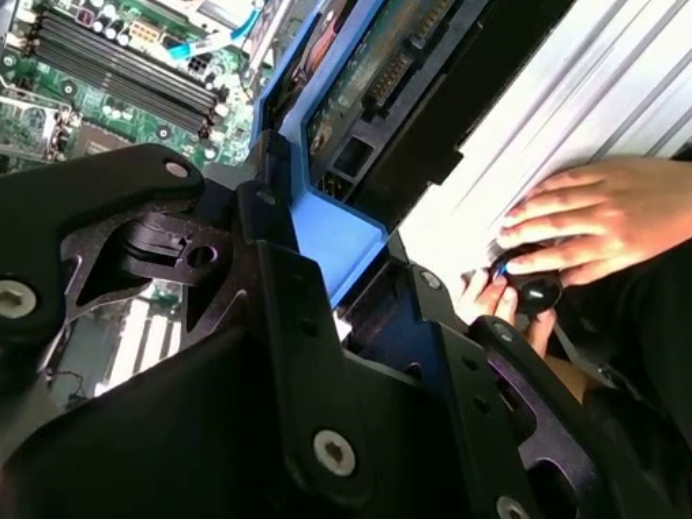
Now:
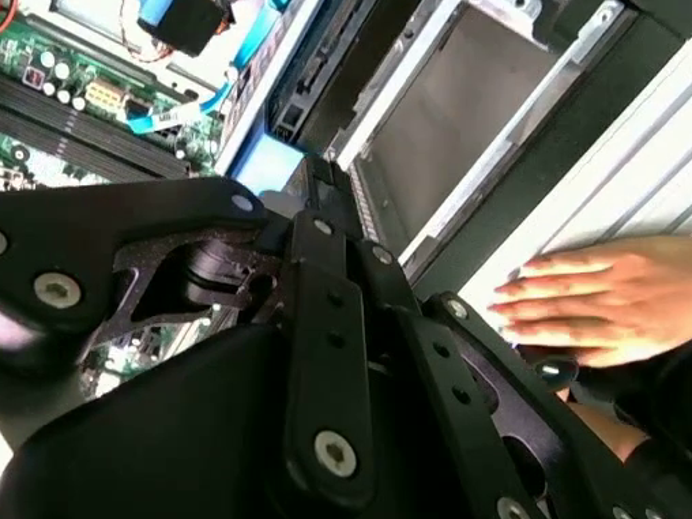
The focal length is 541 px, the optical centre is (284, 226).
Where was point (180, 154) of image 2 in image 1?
[209, 86]
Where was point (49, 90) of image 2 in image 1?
[98, 28]
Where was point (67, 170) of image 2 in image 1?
[109, 103]
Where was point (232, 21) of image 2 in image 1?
out of view
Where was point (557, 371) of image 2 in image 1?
[542, 294]
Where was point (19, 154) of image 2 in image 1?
[68, 88]
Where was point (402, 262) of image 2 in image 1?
hidden
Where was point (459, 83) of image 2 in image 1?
hidden
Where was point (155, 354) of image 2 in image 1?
hidden
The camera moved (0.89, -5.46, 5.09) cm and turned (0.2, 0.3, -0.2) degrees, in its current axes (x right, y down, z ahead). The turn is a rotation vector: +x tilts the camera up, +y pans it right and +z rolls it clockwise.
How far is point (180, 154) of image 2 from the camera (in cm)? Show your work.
Same point in image 1: (209, 86)
Lens distortion: small
Corrected for the turn = (209, 86) rotated by (-0.2, -0.3, 0.2) degrees = (207, 88)
Disparity in y = 88 - 154 = -66 px
Pixels from centre = 88 - 226 = -138 px
Depth = (focal length * move down - pixels from centre * move ahead) / disparity = (541 * (-5.46) - (-138) * 5.09) / (-66) = (-2953.86 - (-702.42)) / (-66) = -2251.44 / (-66) = 34.1 cm
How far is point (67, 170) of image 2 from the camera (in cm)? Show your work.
Same point in image 1: (109, 103)
Lens distortion: small
Corrected for the turn = (109, 103) rotated by (-0.2, -0.3, 0.2) degrees = (106, 104)
Disparity in y = 104 - 170 = -66 px
Pixels from centre = 104 - 226 = -122 px
Depth = (focal length * move down - pixels from centre * move ahead) / disparity = (541 * (-5.46) - (-122) * 5.09) / (-66) = (-2953.86 - (-620.98)) / (-66) = -2332.88 / (-66) = 35.3 cm
